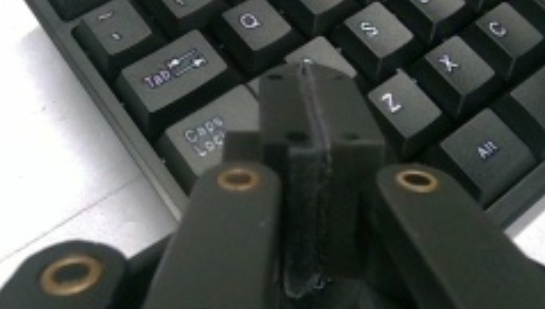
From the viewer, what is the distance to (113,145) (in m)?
0.129

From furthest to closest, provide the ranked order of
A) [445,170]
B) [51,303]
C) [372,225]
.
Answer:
[445,170] > [372,225] > [51,303]

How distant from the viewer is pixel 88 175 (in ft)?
0.410

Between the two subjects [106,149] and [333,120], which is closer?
[333,120]

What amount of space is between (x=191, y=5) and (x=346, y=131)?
0.064 m

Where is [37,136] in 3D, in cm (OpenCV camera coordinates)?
(-6.1, -0.5, 12.8)

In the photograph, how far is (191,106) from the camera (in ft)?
0.378

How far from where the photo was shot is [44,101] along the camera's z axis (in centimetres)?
13.3

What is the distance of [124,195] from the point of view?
0.123 m

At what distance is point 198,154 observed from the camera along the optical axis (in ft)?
0.351

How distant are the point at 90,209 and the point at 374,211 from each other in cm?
7.6

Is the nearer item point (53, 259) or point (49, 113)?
point (53, 259)

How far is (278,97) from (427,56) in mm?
49

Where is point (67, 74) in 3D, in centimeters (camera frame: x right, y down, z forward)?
(-5.7, -2.2, 13.8)

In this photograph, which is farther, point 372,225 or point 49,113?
point 49,113

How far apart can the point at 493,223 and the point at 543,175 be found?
0.061 m

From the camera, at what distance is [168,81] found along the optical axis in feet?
0.374

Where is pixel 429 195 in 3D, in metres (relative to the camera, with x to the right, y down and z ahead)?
(0.022, 0.006, 0.071)

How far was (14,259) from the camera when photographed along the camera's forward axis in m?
0.114

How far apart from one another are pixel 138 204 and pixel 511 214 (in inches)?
3.42

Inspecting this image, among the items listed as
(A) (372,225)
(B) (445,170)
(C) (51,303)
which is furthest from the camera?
(B) (445,170)

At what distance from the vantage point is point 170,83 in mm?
114
